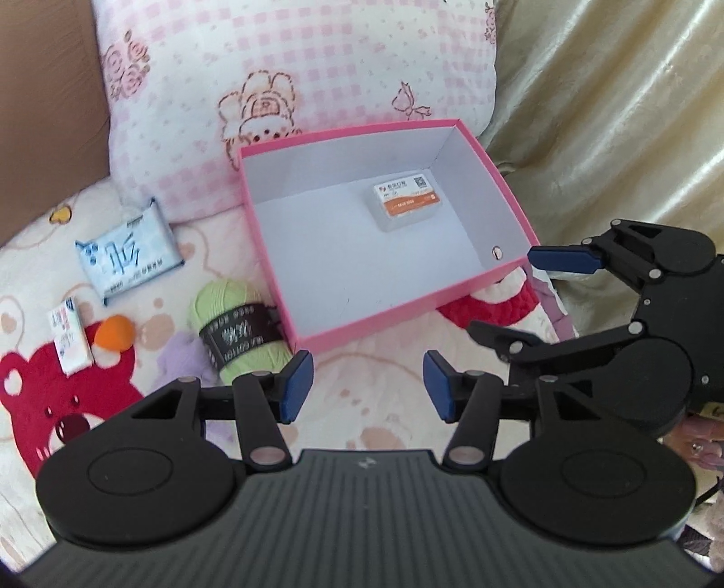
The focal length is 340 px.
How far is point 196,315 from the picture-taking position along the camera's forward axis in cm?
28.0

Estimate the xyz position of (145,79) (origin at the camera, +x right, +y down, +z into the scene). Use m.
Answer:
(-0.235, -0.214, 0.255)

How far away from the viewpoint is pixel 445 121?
15.31 inches

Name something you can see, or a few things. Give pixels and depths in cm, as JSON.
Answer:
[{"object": "pale blue tissue pack", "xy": [129, 253], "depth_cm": 30.9}, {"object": "pink-checked pillow", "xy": [316, 59], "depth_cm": 33.9}, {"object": "printed bedspread", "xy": [371, 353], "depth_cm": 36.7}]

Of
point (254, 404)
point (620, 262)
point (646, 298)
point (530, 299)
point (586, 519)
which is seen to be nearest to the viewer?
point (586, 519)

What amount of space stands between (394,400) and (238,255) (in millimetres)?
239

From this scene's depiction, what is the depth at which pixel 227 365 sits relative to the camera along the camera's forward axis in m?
0.269

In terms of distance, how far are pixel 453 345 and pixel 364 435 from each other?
0.150 metres

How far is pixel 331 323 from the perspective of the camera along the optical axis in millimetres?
369

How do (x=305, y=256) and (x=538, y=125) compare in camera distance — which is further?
(x=538, y=125)

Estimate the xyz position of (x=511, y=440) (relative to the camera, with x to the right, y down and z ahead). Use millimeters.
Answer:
(182, 200, 359)

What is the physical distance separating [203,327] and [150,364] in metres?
0.101

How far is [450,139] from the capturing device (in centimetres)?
42.2

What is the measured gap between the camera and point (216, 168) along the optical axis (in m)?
0.339

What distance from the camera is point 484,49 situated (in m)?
0.441

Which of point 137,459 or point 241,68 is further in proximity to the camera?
point 241,68

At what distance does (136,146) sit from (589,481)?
417 mm

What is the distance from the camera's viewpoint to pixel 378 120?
16.40 inches
